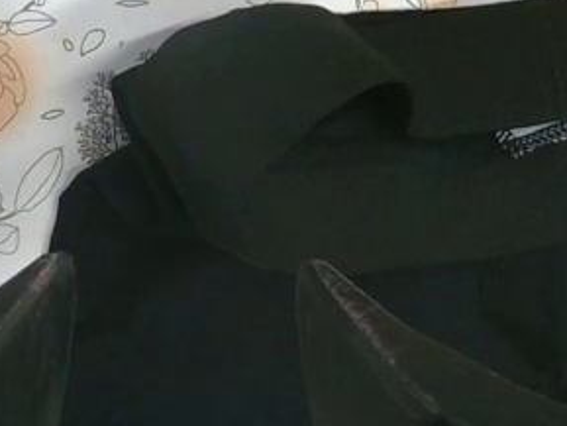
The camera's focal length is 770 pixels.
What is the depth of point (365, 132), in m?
0.214
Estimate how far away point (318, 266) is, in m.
0.136
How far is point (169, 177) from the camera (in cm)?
17.3
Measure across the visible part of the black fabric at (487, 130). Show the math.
True size ~ 7.4 cm
Opposite edges: (472, 8), (503, 253)
Size in the image = sqrt((503 - 472)**2 + (253 - 8)**2) = 247 px
